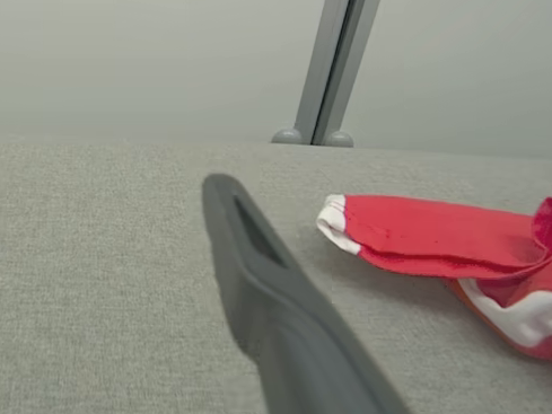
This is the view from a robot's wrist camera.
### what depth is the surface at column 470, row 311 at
12.8 in from the camera.

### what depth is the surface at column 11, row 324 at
9.6 in from the camera.

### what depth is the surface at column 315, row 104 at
30.8 in from the camera.

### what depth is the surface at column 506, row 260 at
11.9 in from the camera.

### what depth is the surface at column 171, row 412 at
9.1 in from the camera.

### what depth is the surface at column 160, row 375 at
9.6 in from the camera.

